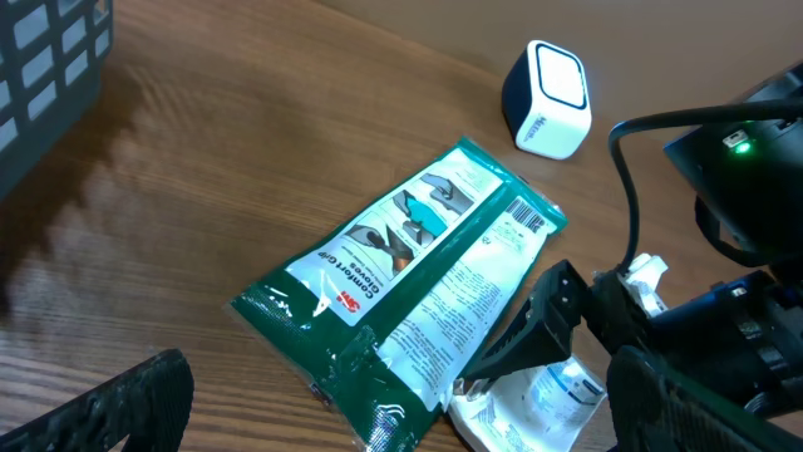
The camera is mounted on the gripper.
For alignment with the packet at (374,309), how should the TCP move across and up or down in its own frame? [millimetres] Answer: Left: 18 mm, then down: 94 mm
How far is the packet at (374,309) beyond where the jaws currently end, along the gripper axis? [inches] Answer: 5.7 in
